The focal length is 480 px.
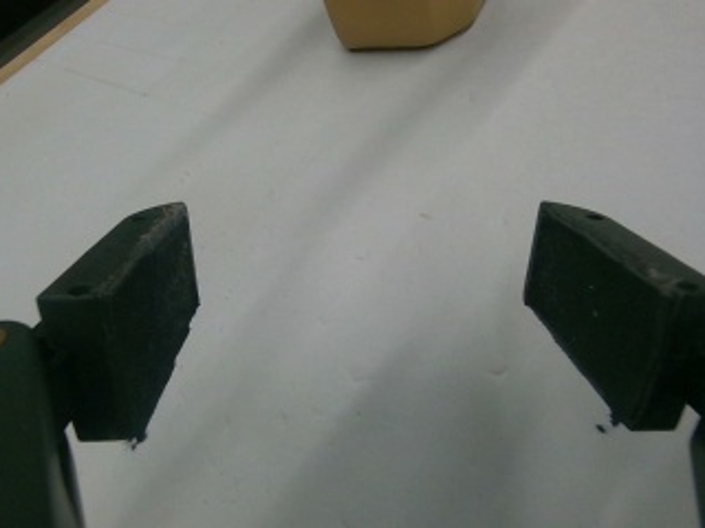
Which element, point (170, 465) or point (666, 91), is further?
point (666, 91)

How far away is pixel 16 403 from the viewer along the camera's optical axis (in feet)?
0.19

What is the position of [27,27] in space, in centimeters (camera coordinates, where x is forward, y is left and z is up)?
(133.4, 93.4, 68.1)

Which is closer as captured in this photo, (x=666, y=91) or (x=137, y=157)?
(x=666, y=91)

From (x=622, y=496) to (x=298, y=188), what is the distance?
0.14 metres

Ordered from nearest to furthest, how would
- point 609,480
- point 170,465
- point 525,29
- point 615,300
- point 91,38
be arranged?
point 615,300 < point 609,480 < point 170,465 < point 525,29 < point 91,38

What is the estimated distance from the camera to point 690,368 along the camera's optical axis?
7.5cm

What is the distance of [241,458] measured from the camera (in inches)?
4.98

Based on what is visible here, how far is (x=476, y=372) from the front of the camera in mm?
123

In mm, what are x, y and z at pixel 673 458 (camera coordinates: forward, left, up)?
(101, -67, -41)

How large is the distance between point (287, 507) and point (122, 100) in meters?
0.24

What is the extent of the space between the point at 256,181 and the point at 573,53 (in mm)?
129

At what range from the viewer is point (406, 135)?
0.18 m

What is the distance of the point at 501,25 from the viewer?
0.20 metres

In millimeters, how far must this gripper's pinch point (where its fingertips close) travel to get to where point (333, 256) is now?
50

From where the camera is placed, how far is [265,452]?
0.413 ft

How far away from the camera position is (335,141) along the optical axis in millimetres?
189

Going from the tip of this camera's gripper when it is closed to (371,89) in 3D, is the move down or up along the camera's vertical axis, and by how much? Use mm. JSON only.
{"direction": "up", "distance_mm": 70}

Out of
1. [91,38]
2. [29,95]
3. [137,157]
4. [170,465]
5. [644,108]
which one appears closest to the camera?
[170,465]

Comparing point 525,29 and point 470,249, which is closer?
point 470,249

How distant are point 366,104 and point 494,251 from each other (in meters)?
0.09

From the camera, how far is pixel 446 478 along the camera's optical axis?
11.1 centimetres

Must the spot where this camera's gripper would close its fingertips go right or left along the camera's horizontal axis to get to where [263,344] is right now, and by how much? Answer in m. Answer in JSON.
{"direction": "left", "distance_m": 0.029}

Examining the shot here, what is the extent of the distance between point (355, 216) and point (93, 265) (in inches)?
3.83

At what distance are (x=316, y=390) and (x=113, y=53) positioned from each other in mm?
280

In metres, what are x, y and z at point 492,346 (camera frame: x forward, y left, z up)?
(0.126, -0.036, -0.022)

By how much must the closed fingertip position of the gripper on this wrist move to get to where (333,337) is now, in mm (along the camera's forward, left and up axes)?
(32, 7, -26)
